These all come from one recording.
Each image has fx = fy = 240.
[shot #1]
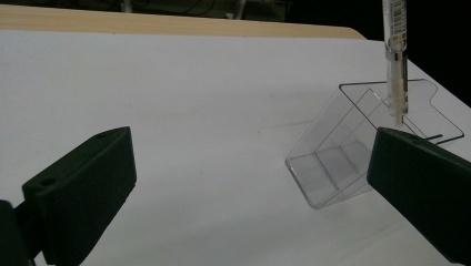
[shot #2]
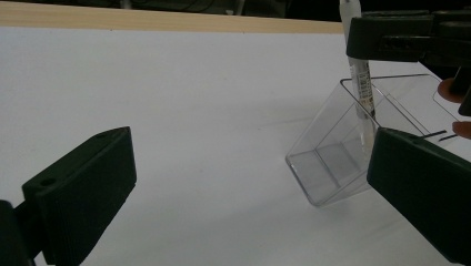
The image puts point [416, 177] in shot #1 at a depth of 7.2 centimeters.
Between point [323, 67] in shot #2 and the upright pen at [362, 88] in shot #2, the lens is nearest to the upright pen at [362, 88] in shot #2.
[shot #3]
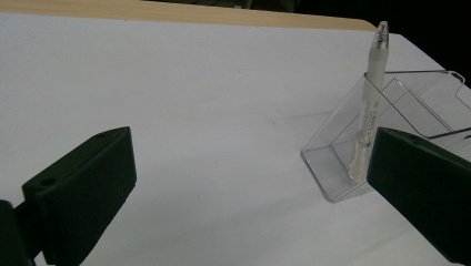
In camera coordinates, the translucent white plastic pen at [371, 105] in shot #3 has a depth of 16.8 centimeters.
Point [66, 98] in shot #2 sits 22.9 centimeters from the camera.
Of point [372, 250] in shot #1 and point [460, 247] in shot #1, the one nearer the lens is point [460, 247] in shot #1.
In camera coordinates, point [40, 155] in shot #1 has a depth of 19.2 centimeters.
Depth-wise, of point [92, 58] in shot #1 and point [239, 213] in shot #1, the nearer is point [239, 213] in shot #1.
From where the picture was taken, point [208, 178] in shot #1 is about 21.9 centimeters away.
